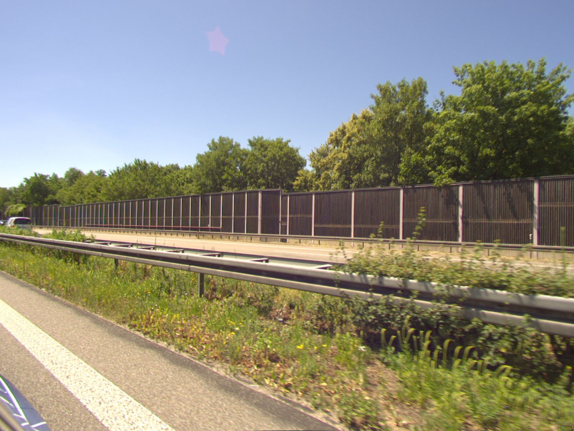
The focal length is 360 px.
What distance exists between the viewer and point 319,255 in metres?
17.4

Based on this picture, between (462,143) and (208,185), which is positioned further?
(208,185)

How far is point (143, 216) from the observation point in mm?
50170

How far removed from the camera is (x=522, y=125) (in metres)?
20.5

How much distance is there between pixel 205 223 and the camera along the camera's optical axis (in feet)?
131

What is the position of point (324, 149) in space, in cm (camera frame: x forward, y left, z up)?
(3580, -380, 643)

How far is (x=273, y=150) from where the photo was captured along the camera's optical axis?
41.1 metres

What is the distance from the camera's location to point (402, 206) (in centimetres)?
2508

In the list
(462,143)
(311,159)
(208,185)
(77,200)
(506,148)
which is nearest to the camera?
(506,148)

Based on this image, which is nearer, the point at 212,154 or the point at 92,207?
the point at 212,154

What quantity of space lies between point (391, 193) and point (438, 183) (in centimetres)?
360

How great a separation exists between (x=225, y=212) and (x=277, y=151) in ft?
29.6

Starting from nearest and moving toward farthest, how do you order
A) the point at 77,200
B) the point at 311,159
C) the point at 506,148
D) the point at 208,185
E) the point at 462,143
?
the point at 506,148, the point at 462,143, the point at 311,159, the point at 208,185, the point at 77,200

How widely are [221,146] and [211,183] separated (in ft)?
19.3

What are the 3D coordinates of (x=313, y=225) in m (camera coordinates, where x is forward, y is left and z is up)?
(30.50, -2.27, -0.87)

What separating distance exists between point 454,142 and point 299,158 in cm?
2096

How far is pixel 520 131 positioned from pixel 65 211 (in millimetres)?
81966

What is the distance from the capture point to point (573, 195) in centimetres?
1861

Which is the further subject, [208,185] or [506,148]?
[208,185]

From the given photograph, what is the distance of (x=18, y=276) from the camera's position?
906 centimetres

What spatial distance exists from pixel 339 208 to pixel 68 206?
225 feet

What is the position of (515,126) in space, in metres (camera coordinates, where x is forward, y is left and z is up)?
(20.30, -13.12, 4.98)

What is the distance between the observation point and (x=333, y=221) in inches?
1147
